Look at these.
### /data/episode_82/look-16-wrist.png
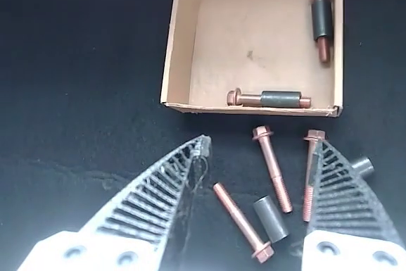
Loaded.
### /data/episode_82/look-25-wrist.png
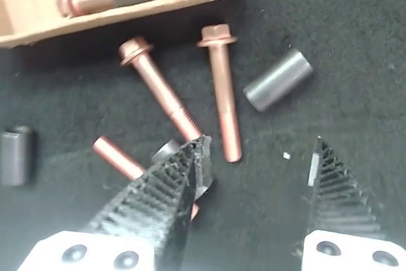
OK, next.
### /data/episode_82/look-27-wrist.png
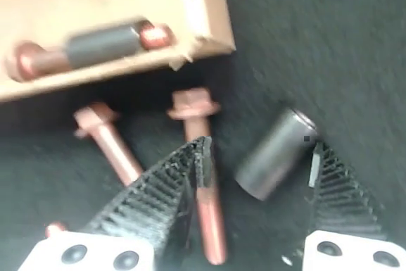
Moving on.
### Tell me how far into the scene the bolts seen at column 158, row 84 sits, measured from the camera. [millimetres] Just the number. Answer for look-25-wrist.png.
174

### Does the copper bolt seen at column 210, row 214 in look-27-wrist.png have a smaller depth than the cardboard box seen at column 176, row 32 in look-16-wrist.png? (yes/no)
yes

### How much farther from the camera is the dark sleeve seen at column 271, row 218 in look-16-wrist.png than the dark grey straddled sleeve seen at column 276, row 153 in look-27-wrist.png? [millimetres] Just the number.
142

